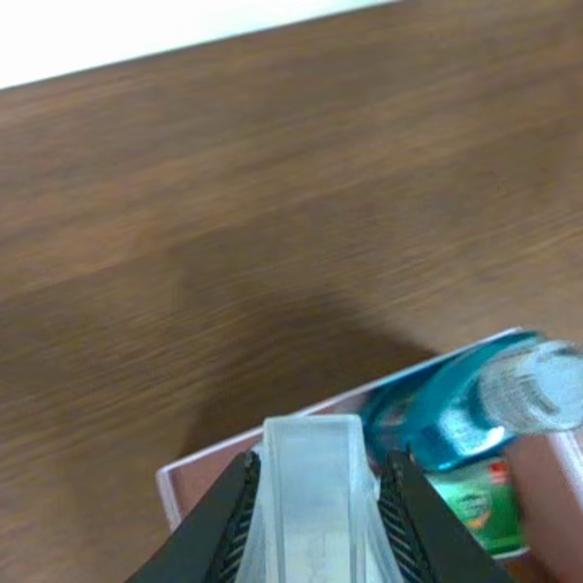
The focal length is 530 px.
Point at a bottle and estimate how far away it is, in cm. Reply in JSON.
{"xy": [517, 387], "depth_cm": 18.3}
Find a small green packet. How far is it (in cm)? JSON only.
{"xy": [475, 486], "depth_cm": 31.2}
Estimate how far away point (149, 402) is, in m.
0.323
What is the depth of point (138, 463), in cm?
31.2
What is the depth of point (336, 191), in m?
0.388
